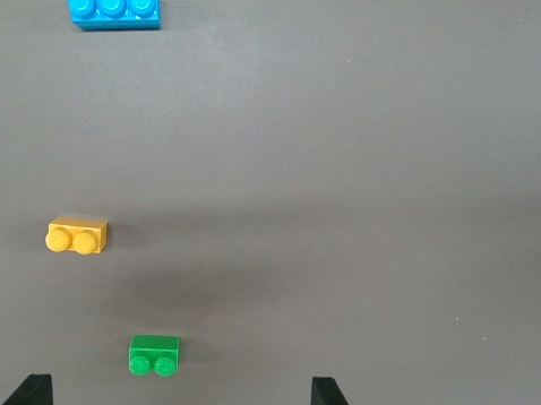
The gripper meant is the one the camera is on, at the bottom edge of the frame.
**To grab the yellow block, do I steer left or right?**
left

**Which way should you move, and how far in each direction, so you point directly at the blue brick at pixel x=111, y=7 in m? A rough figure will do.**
0.10 metres to the left, 0.26 metres up

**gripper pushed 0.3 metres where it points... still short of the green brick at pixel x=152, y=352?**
yes

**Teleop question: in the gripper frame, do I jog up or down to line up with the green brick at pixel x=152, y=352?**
down

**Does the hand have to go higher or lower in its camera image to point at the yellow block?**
up

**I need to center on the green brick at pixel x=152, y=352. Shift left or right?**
left

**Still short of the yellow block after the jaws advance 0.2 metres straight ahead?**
yes

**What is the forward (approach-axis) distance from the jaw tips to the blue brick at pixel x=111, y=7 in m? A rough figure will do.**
0.32 metres

